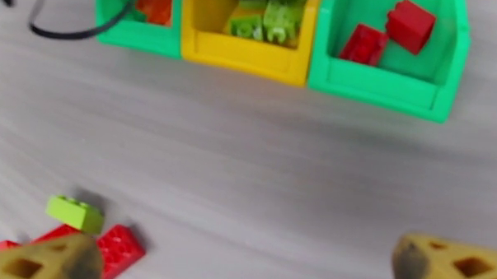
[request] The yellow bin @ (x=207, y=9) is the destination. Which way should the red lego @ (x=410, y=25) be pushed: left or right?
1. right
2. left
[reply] 2. left
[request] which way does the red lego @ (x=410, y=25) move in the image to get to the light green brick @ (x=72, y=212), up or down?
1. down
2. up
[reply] 1. down
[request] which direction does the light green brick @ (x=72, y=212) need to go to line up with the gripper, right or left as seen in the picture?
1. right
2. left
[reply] 1. right
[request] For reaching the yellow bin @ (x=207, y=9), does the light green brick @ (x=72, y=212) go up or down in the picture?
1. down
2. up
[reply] 2. up
